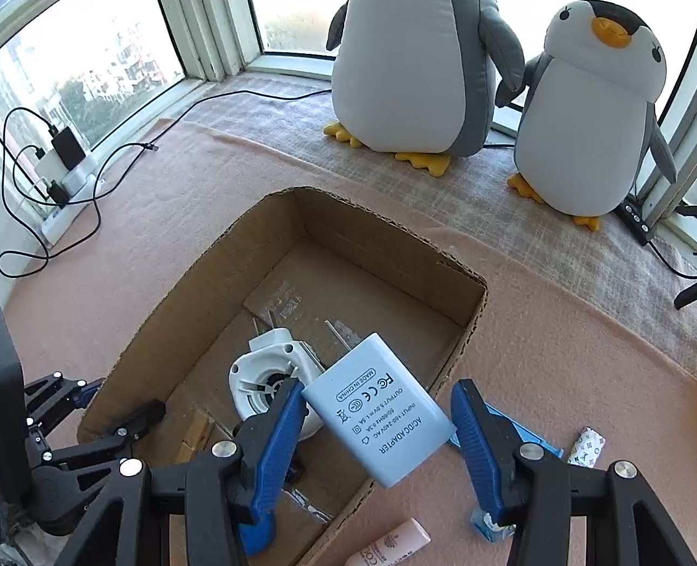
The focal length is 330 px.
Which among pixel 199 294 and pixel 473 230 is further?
pixel 473 230

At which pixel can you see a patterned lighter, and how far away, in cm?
(586,446), 16.3 cm

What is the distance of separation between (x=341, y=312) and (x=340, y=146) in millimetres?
208

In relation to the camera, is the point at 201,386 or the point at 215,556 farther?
the point at 201,386

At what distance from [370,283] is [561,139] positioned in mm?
205

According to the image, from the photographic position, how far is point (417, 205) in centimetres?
29.5

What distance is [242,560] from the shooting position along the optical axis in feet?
0.15

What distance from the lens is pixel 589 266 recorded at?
24.3cm

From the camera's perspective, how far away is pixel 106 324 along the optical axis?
27.4 cm

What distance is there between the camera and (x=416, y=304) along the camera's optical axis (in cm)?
23.7

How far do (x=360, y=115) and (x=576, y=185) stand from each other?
22.1 cm

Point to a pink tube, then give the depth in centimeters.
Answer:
(384, 553), 14.6 centimeters

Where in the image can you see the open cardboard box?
(475, 314)

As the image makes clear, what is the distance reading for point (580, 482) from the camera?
5.6 cm

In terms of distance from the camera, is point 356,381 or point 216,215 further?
point 216,215

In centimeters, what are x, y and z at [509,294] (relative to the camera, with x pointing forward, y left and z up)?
(23.9, -12.6, -0.8)

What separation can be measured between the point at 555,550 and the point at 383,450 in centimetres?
6.7

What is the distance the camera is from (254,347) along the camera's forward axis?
202mm

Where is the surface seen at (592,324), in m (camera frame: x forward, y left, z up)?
(0.214, -0.196, -0.031)

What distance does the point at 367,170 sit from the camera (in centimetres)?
32.7

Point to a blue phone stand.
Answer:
(532,440)
